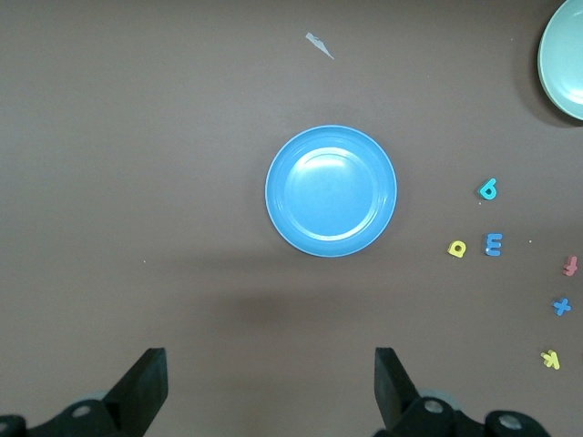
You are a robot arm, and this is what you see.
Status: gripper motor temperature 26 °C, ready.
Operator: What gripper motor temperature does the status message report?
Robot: 26 °C
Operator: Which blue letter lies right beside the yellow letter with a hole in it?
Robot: The blue letter E
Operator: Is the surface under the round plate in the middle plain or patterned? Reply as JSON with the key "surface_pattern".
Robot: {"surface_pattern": "plain"}
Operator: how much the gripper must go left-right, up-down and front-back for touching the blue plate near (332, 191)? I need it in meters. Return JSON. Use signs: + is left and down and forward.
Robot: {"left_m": -0.068, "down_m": -0.076, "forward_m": 0.389}
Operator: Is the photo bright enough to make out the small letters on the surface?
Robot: Yes, the lighting is bright enough to see the small letters clearly.
